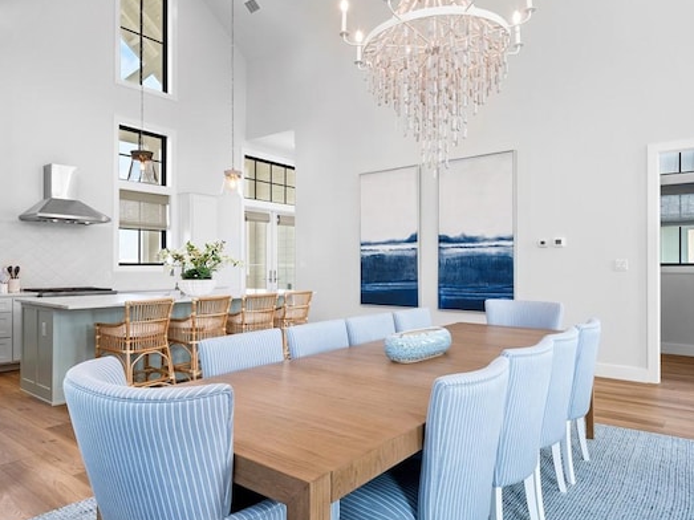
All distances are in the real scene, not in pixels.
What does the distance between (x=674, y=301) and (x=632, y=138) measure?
2.54 meters

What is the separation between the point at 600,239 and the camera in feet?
15.8

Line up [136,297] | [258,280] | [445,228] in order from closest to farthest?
[136,297]
[445,228]
[258,280]

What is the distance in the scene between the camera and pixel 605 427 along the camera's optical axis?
11.0ft

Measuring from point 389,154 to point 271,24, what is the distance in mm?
2987

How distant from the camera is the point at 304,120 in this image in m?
7.28

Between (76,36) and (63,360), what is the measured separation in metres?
4.52

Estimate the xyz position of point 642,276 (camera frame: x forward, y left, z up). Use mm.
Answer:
(4597, -2780, -157)

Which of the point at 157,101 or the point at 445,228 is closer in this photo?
the point at 445,228

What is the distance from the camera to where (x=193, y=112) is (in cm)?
757

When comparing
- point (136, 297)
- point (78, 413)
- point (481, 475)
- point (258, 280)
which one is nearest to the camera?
point (78, 413)

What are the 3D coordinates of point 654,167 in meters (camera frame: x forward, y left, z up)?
(4.57, -2.87, 0.86)

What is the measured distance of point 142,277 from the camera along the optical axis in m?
6.89

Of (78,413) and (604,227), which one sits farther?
(604,227)

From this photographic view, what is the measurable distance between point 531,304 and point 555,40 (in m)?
3.09

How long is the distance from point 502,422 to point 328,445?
623 mm

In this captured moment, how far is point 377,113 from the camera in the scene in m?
6.45

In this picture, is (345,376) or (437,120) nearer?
(345,376)

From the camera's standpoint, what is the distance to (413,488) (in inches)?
59.7

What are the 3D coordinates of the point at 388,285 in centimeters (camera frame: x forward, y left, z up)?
(631, -53, -34)

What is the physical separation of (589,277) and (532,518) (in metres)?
3.44

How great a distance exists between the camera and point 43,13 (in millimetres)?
5965

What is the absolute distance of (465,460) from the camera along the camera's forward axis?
1.34 metres
